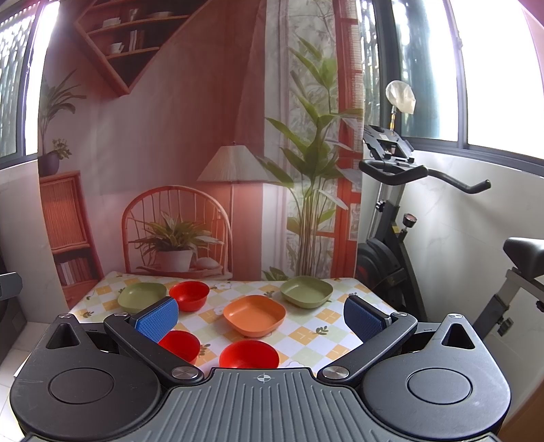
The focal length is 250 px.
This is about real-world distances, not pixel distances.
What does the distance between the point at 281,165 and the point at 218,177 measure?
0.768 ft

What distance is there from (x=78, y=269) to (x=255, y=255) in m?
0.779

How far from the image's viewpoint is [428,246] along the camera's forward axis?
1.066m

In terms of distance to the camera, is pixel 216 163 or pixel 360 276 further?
pixel 360 276

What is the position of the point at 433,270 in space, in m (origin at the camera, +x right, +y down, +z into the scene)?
(0.771, 0.221, 1.029)

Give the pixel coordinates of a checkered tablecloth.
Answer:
[327, 317]

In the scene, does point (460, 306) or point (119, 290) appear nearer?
point (119, 290)

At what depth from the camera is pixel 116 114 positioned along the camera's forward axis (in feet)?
2.419

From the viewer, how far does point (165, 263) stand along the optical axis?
3.153 feet

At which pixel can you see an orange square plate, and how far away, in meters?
[255, 315], 0.698 meters

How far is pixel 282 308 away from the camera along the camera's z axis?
27.26 inches

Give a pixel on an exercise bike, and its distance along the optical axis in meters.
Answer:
[392, 218], 1.024 meters

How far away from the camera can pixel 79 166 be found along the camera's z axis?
2.464 ft

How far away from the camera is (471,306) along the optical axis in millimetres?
804

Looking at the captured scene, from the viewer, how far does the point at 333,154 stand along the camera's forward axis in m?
0.967

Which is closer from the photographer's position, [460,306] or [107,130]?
[107,130]

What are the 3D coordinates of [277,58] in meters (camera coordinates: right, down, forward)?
(0.026, -0.601, 0.810)

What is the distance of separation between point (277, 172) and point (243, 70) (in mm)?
404

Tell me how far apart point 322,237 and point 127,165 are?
0.813 m

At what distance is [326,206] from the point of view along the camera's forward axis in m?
1.022
